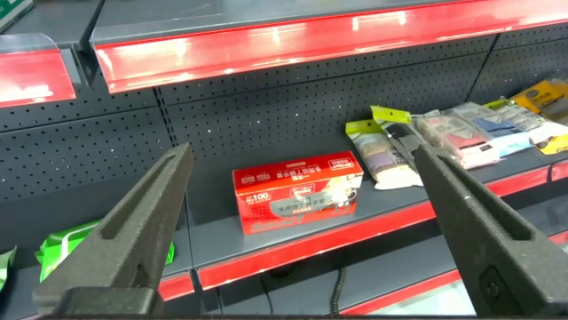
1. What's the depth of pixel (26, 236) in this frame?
approximately 24.1 inches
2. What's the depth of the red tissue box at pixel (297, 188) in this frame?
approximately 20.7 inches
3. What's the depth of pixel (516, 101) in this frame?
approximately 34.5 inches
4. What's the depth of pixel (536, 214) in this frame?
approximately 42.2 inches
